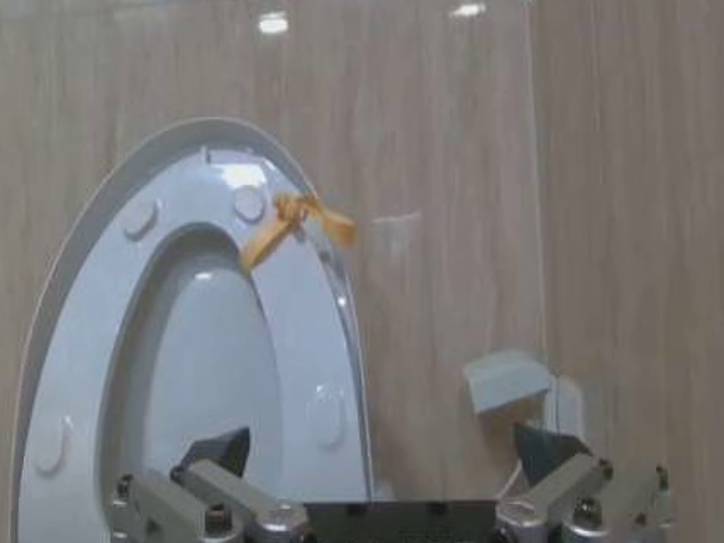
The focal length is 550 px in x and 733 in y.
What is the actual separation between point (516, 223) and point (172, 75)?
0.614 meters

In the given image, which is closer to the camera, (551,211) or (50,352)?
(50,352)

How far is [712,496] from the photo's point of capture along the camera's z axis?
0.491m

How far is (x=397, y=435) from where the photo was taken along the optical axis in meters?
0.936

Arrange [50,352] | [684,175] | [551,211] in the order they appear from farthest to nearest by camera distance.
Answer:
[551,211] > [50,352] > [684,175]

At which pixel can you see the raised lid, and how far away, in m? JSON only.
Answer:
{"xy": [87, 370], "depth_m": 0.600}

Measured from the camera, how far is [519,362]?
811 mm

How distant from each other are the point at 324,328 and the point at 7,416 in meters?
0.679

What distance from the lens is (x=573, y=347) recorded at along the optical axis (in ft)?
2.651

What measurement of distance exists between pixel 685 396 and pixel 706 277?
94mm

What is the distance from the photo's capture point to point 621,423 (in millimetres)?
664

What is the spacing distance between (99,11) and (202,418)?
614mm

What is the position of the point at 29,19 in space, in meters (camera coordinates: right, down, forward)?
(-0.575, -0.326, 0.949)

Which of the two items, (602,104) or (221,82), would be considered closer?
(602,104)

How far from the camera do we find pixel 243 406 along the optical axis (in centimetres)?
64.2

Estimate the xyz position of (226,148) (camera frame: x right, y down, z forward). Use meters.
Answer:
(-0.165, -0.112, 0.669)

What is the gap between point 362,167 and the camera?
933 mm

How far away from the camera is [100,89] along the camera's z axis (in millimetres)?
940
